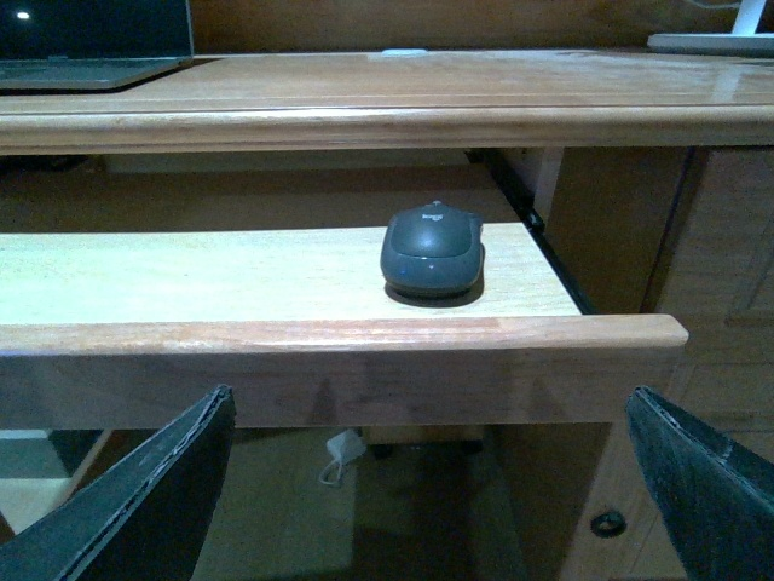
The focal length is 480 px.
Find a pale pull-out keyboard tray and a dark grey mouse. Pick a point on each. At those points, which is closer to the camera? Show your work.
Pale pull-out keyboard tray: at (183, 272), depth ≈ 30.1 cm
Dark grey mouse: at (432, 251), depth ≈ 25.3 cm
Compare the depths: 25.3 < 30.1
Answer: dark grey mouse
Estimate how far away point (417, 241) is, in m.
0.257
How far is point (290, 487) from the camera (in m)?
1.007
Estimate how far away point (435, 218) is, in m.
0.267
